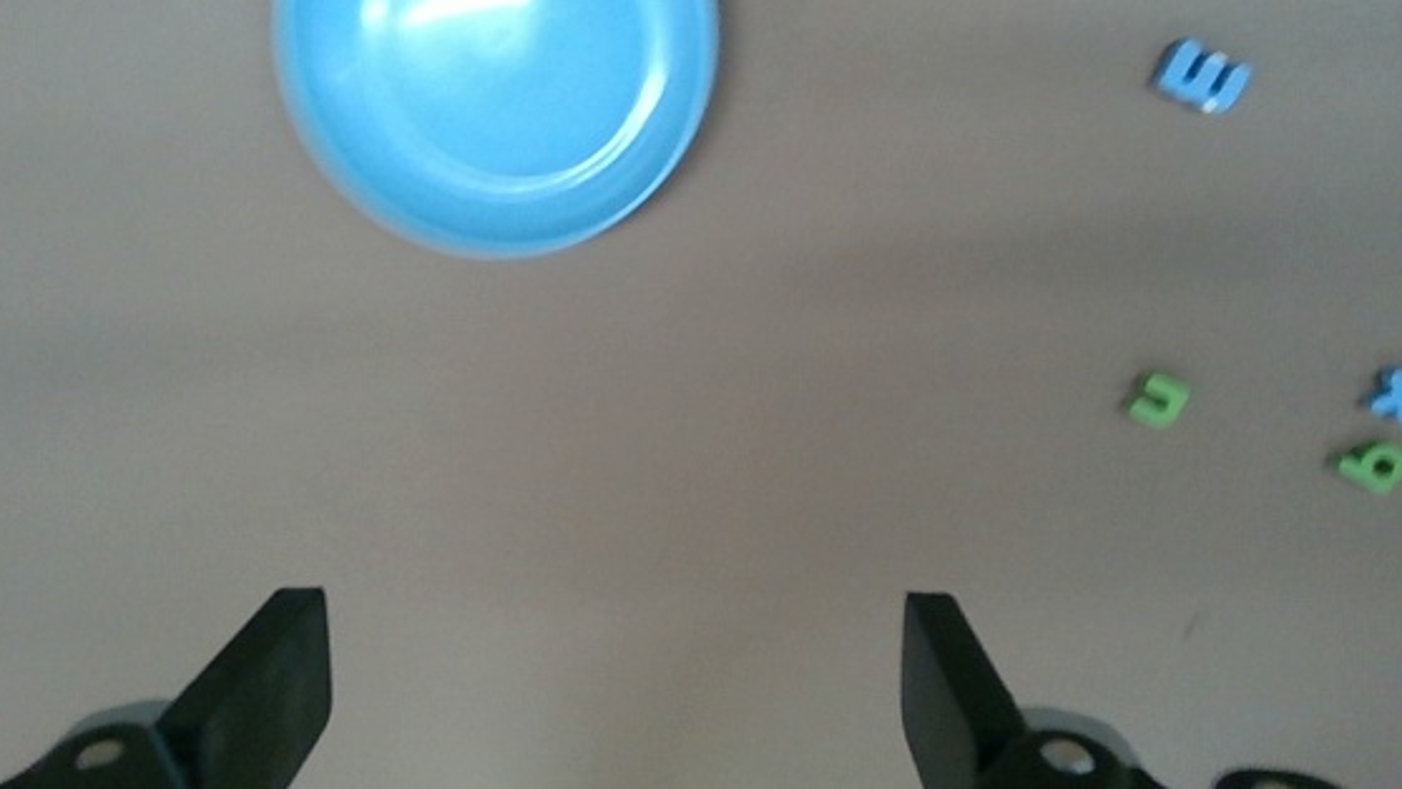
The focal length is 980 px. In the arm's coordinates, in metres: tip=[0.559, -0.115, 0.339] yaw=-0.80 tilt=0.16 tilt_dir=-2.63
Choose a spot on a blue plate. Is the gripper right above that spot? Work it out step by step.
Blue plate: pixel (496, 31)
Going straight down, the gripper lands at: (683, 240)
Offset right in the image ≈ -0.086 m
Offset up in the image ≈ 0.103 m
Image right, in the arm's axes = (cos(yaw), sin(yaw)) = (cos(-0.80), sin(-0.80)) = (0.697, -0.717)
Image up, in the arm's axes = (-sin(yaw), cos(yaw)) = (0.717, 0.697)
Move = offset right · image right + offset up · image up = -0.086 · (0.697, -0.717) + 0.103 · (0.717, 0.697) = (0.014, 0.133) m
Target = tip + move = (0.559, -0.115) + (0.014, 0.133) = (0.573, 0.018) m
Length of the move = √(0.014² + 0.133²) = 0.134 m
Lined up (within 0.02 m)? 0.134 ≥ 0.02, so no
